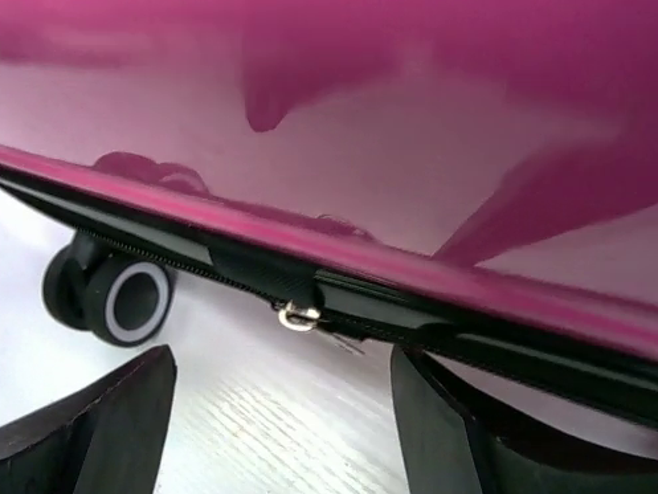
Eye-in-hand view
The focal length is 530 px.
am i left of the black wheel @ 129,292 no
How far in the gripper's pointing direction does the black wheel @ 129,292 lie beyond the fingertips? Still 4.3 inches.
